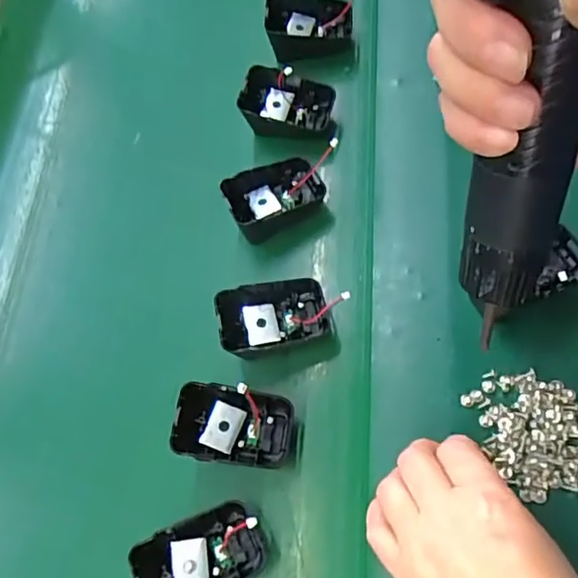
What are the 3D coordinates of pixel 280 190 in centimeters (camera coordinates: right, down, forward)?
(-0.7, -7.3, 41.7)

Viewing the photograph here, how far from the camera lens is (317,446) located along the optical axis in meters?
0.349

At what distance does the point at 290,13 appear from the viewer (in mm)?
448

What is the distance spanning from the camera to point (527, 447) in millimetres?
314

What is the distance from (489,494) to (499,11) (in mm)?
197

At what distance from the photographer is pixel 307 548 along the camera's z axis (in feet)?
1.080

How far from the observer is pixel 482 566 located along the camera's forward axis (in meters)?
0.242

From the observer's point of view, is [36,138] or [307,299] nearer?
[307,299]

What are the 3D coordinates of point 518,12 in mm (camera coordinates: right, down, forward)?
(66, -80, 163)

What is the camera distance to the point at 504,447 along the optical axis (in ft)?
1.036

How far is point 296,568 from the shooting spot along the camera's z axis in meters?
0.326

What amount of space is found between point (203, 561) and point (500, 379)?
0.201 metres

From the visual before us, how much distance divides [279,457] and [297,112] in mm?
250

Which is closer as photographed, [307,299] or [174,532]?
[174,532]

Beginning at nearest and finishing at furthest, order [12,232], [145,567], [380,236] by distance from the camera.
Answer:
[145,567] → [380,236] → [12,232]

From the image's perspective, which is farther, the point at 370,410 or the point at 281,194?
the point at 281,194

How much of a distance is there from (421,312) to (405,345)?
2.3 centimetres

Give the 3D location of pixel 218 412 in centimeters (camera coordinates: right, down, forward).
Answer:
(-4.4, 7.6, 34.8)

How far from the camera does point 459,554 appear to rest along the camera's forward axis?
249 mm

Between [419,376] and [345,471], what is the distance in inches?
2.89

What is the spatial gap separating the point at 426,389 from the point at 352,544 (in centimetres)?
10.1

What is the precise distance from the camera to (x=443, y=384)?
34.1 centimetres

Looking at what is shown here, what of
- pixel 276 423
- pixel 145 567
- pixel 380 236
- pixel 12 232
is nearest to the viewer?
pixel 145 567
